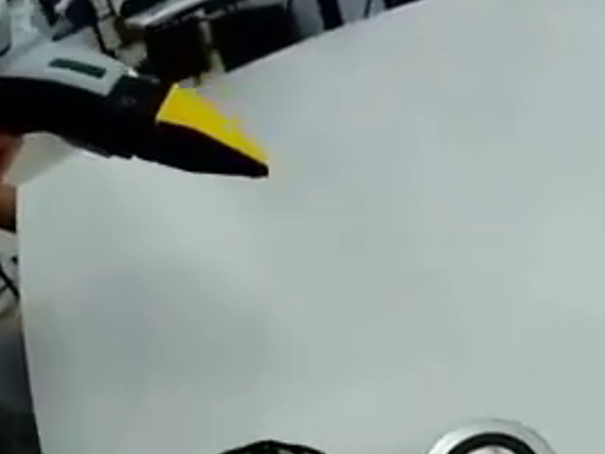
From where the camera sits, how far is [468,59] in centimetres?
39.4

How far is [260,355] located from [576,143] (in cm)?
21.8

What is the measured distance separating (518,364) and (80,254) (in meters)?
0.279

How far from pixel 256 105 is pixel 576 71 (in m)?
0.284

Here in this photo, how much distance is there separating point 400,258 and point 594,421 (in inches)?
4.59

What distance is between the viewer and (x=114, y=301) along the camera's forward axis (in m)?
0.256

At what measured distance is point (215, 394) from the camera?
7.39 inches

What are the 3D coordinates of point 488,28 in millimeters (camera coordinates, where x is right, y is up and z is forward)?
(199, 213, 454)

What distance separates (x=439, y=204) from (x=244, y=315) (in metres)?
0.115

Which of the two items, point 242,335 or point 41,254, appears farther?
point 41,254

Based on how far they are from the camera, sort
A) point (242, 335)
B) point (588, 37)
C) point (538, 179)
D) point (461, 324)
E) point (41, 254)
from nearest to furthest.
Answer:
point (461, 324)
point (242, 335)
point (538, 179)
point (41, 254)
point (588, 37)

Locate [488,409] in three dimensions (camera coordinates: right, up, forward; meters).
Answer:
(0.064, -0.064, 0.148)

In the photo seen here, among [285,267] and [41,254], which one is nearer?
[285,267]

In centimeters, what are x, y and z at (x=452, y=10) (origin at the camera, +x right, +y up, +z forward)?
(18.9, 27.4, 54.0)

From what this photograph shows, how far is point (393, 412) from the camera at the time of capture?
160 mm

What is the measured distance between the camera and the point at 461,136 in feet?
0.957

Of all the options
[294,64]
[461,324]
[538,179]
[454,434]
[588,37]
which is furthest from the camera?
[294,64]

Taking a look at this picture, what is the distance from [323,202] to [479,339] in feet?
0.428

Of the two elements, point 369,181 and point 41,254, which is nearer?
point 369,181

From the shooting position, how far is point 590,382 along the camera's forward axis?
14.2 cm

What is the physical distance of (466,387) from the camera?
159 mm

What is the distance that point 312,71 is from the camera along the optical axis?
0.466 metres

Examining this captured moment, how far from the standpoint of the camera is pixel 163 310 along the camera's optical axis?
0.781 feet
